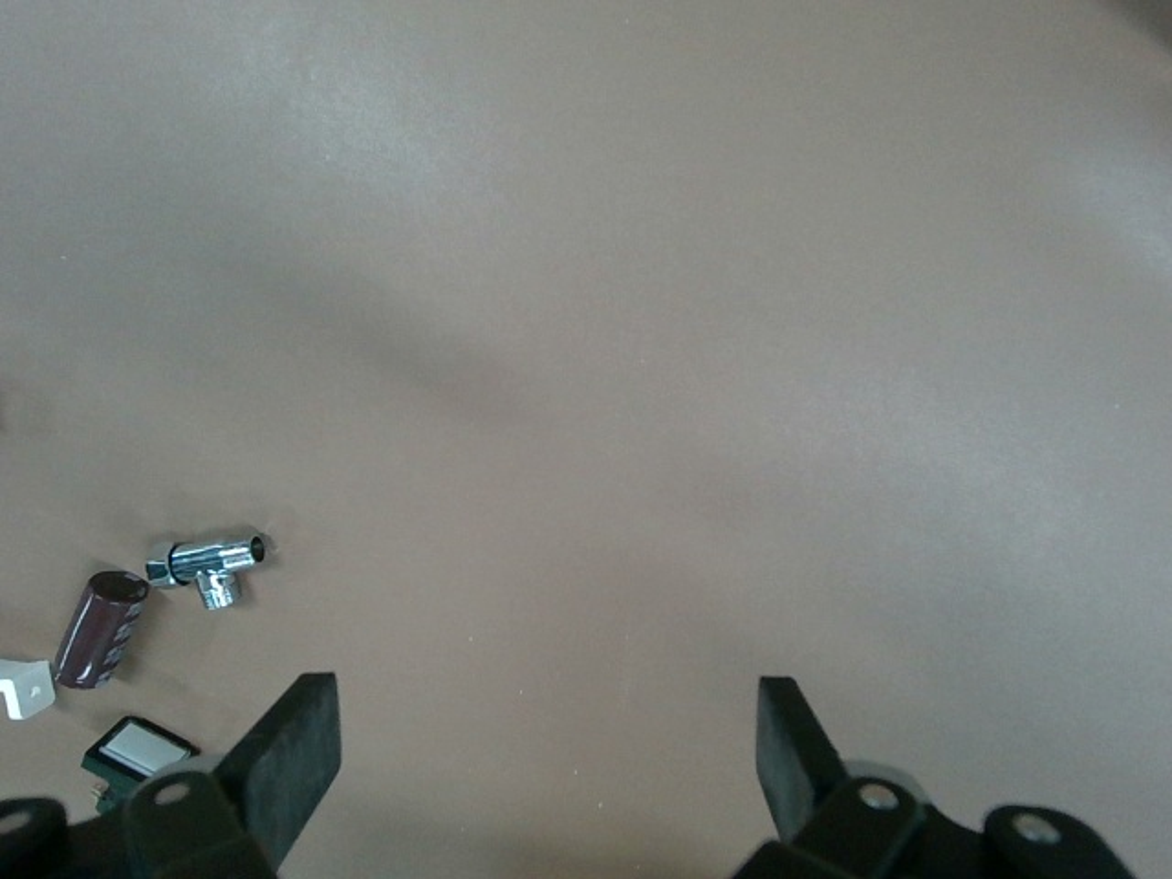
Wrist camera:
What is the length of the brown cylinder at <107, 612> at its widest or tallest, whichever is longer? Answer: Best guess, 68 mm.
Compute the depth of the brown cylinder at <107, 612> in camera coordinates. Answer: The camera is 382 mm from the brown cylinder at <107, 612>.
